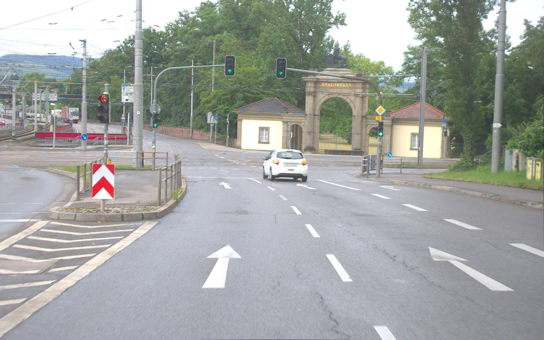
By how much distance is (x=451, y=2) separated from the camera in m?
56.3

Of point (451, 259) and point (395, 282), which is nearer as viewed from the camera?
point (395, 282)

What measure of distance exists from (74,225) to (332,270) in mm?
8143

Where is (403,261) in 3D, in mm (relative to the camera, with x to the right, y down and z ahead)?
(1922, 1367, 14034)

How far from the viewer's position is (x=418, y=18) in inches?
2329

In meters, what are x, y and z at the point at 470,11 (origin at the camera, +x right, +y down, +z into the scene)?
(11.48, -8.83, 55.54)

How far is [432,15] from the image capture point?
181ft

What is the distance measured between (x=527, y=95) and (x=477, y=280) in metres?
45.9

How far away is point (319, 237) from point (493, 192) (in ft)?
55.4

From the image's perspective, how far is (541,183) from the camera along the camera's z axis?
34636 mm

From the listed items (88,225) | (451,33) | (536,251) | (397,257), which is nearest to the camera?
(397,257)

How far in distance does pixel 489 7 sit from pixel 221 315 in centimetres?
4783

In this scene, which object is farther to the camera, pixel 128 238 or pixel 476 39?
pixel 476 39

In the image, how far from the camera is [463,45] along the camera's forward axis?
5460 cm

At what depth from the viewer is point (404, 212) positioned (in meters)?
24.6

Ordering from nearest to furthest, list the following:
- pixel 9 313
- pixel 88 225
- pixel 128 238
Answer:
pixel 9 313
pixel 128 238
pixel 88 225

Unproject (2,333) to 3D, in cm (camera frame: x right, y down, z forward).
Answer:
(-227, 141, 823)

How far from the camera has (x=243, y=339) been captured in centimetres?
800

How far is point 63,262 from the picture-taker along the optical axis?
13.5 metres

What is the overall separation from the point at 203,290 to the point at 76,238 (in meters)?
6.77

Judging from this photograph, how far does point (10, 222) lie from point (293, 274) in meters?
10.2

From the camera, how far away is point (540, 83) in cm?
6011

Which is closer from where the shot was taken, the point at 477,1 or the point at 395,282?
the point at 395,282
